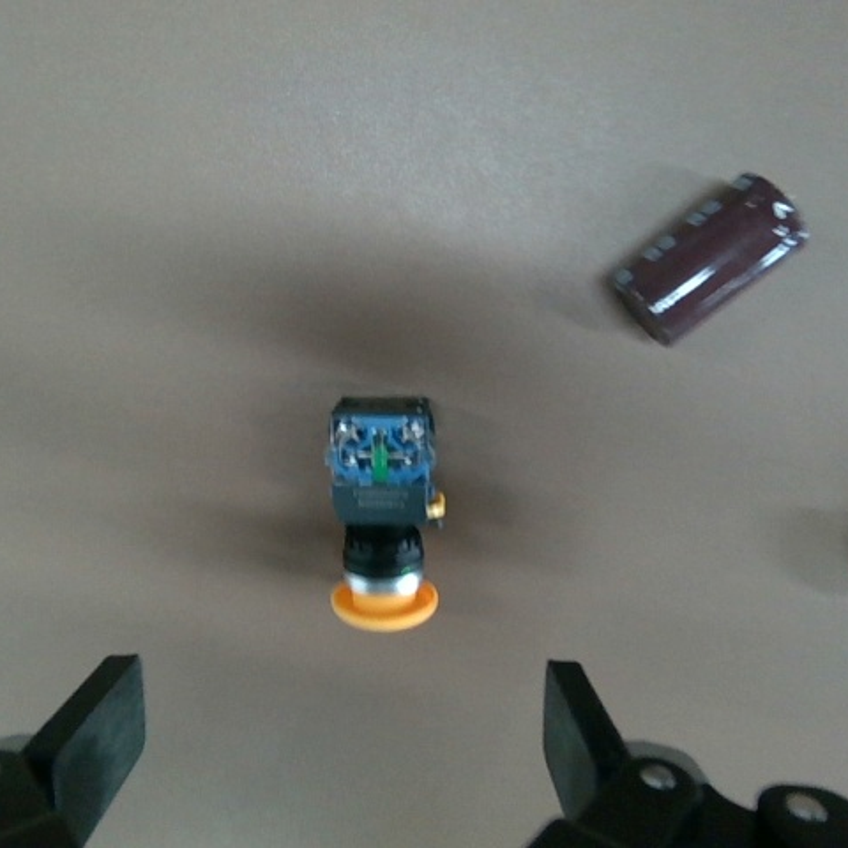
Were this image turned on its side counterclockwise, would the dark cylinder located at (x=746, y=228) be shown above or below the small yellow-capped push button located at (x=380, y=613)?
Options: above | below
above
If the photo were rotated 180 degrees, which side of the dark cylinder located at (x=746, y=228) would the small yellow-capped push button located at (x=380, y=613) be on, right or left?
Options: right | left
right
